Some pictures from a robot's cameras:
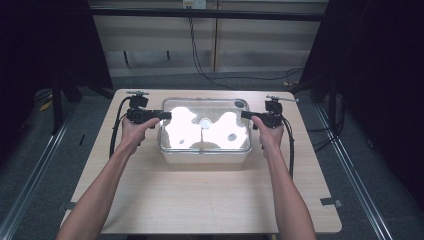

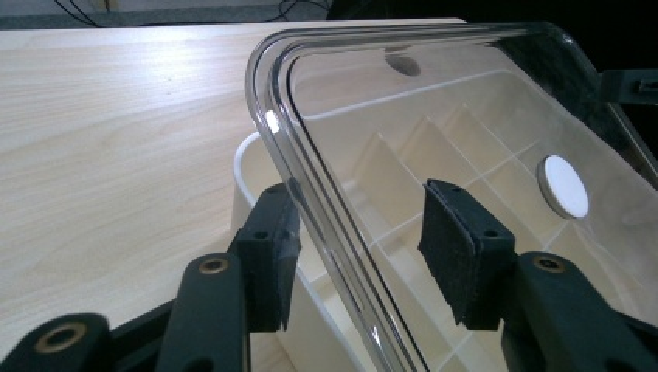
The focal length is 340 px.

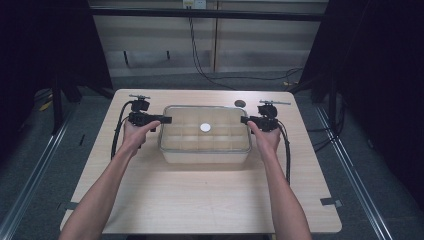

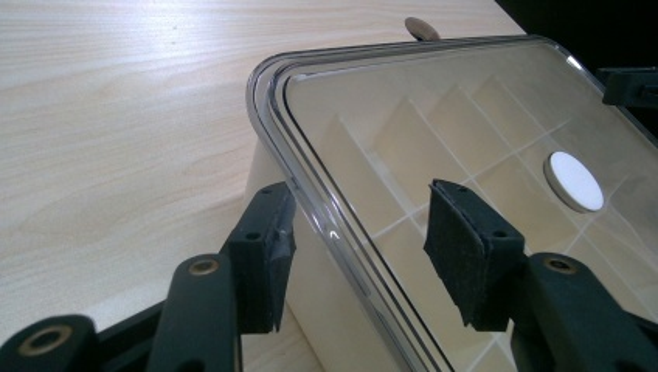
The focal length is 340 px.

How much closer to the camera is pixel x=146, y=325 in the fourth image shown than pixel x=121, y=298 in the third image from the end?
10.3 cm

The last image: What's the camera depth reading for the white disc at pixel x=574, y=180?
about 17.3 cm

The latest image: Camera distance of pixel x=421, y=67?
about 19.0 cm

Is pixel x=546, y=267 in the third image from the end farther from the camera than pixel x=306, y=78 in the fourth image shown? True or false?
false

